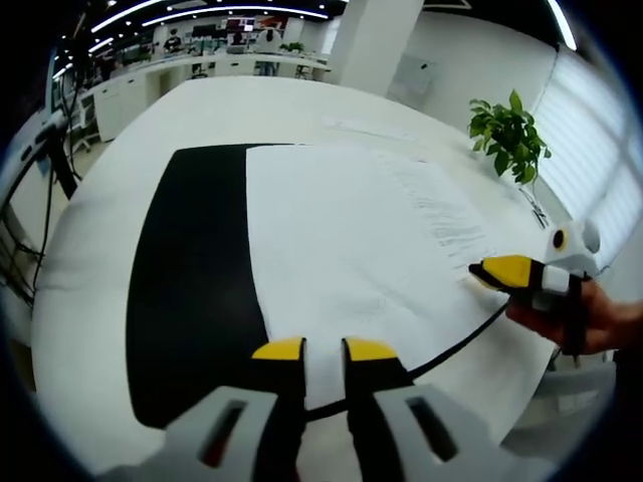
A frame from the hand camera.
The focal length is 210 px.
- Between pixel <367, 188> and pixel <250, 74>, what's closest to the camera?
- For pixel <367, 188> versus pixel <250, 74>, closer to the camera is pixel <367, 188>.
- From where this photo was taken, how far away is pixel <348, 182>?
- In this image, the depth of pixel <348, 182> is roughly 0.253 m.
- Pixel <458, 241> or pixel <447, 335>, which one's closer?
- Of the two, pixel <447, 335> and pixel <458, 241>, the one nearest the camera is pixel <447, 335>.
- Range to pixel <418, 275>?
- Pixel <418, 275> is at a depth of 0.185 m.
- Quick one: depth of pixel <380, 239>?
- Pixel <380, 239> is at a depth of 0.204 m.
